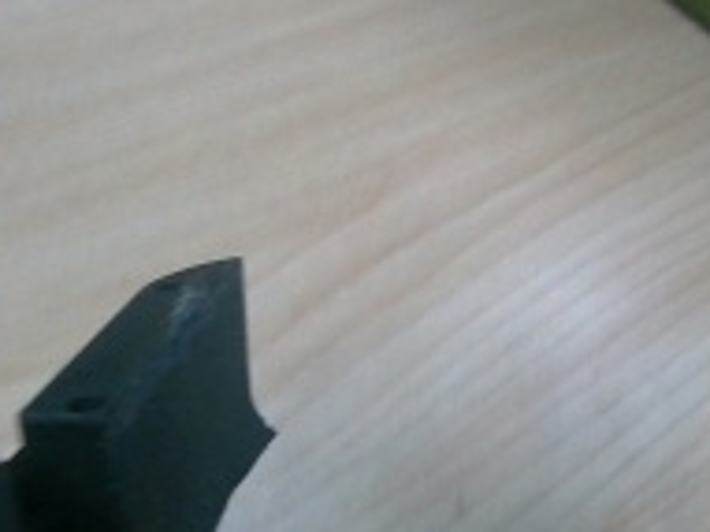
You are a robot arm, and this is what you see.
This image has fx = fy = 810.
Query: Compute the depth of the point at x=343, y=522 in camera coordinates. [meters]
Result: 0.143
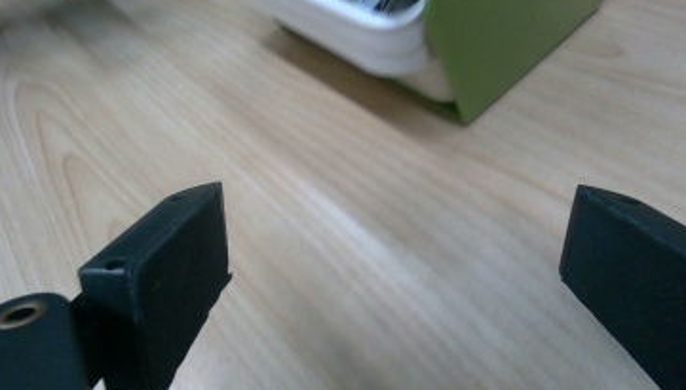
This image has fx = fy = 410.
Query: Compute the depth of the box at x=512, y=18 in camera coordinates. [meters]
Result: 0.150
